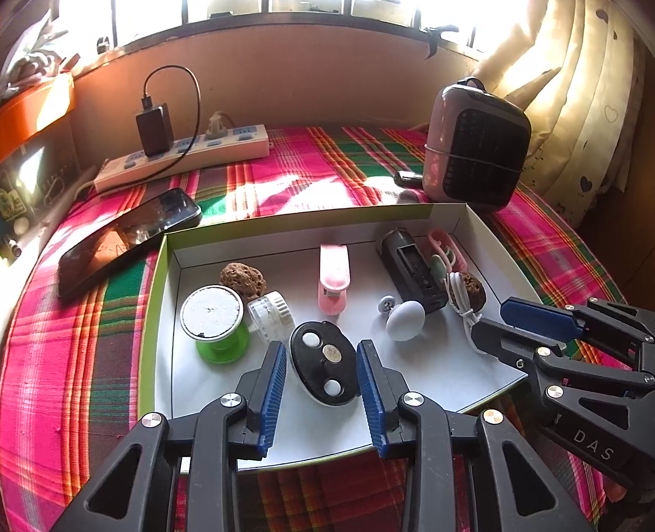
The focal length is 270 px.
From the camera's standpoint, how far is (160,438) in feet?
0.175

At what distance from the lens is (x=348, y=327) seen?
0.526ft

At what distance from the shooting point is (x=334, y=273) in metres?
0.157

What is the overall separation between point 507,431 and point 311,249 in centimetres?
17.1

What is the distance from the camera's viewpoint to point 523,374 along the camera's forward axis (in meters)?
0.137

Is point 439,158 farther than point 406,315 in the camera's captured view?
Yes

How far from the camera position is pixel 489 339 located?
0.119m

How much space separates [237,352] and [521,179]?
75.5 centimetres

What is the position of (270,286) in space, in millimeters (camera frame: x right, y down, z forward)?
(-38, 14, 176)

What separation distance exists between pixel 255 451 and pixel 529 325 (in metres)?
0.160

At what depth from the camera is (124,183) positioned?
269 mm

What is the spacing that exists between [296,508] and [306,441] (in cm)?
3.7

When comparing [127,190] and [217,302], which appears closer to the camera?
[217,302]

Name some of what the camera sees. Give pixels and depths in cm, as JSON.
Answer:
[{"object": "black oval case", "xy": [323, 370], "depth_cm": 11.9}]

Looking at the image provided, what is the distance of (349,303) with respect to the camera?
0.172 metres

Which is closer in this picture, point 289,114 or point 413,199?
point 413,199

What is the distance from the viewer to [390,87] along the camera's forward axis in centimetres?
41.6

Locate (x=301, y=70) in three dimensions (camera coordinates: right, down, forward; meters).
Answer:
(-0.042, -0.338, 0.372)
